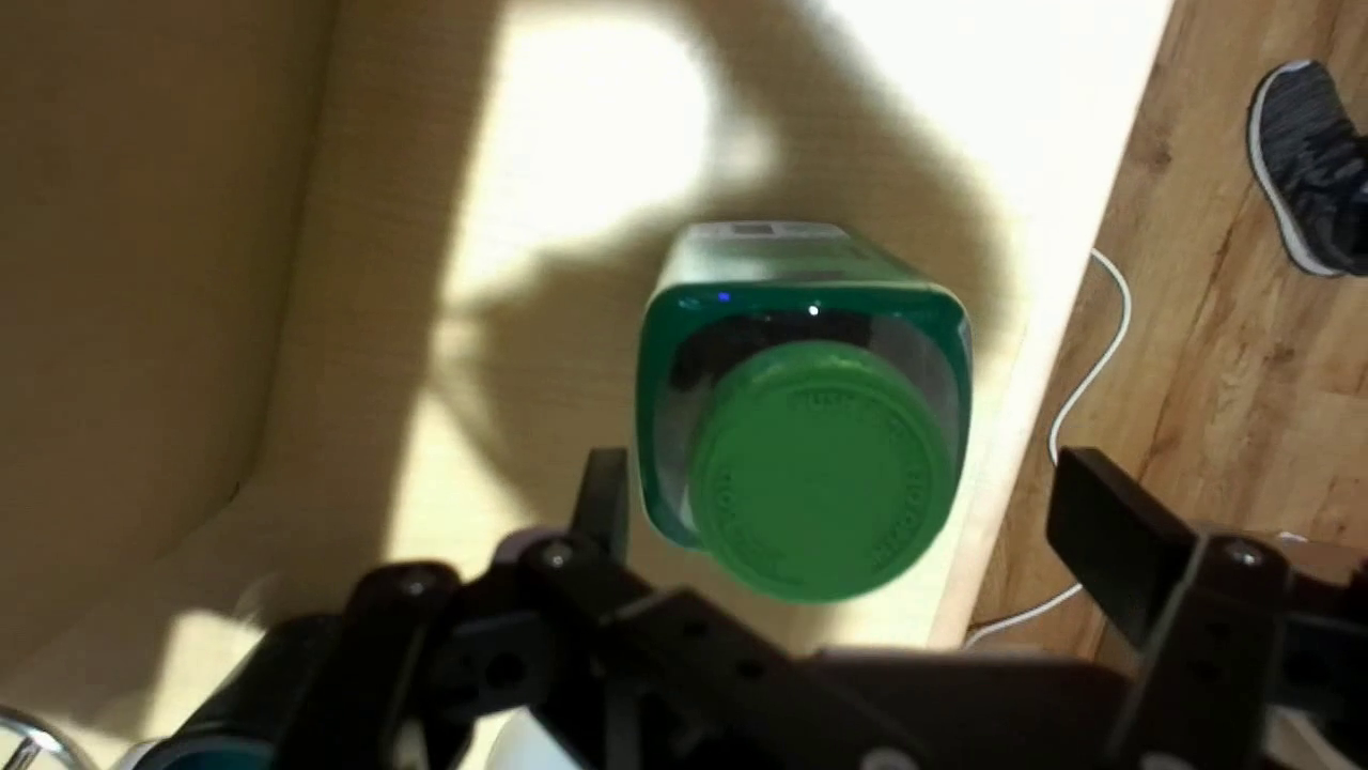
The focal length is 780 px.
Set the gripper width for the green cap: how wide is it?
0.06 metres
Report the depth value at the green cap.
0.17 metres
